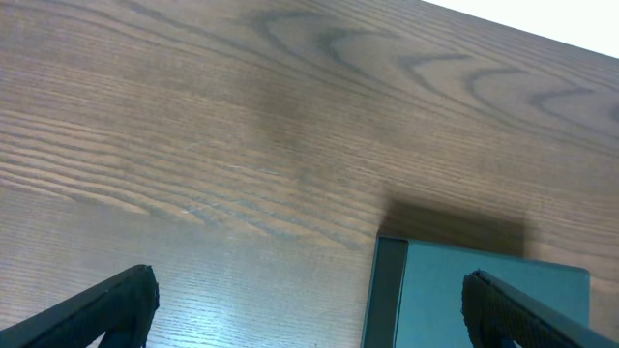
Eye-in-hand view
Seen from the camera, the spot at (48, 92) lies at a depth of thirty-four centimetres.
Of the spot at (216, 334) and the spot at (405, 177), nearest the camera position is the spot at (216, 334).
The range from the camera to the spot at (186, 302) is thirty-three centimetres.
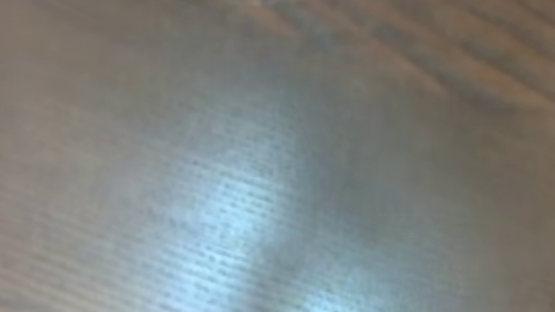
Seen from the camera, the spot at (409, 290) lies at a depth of twenty-eight centimetres.
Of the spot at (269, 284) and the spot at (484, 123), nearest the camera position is the spot at (484, 123).
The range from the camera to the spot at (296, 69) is twenty-six centimetres.
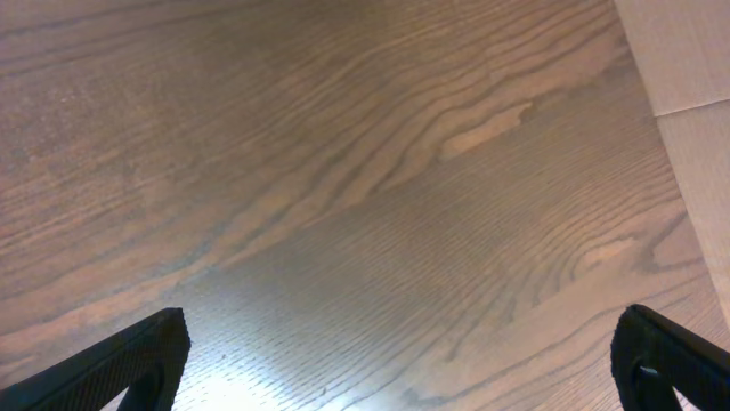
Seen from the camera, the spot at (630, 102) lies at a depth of forty-two centimetres.
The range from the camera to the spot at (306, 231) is thirty-two centimetres.
